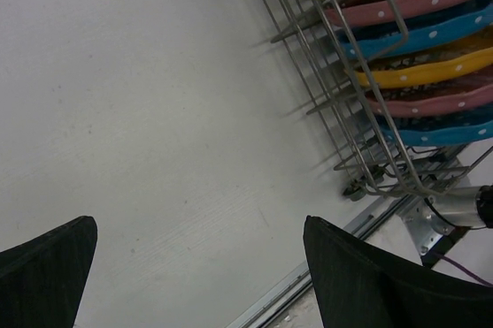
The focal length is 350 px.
Input: To move the blue plate at x=464, y=127 toward the middle of the image, do I slide it right or left?
A: left
B: right
Output: A: left
Input: If every pixel's y were replaced by height minus y, which side would the blue plate at x=464, y=127 land on, right or left?
A: left
B: right
Output: B: right
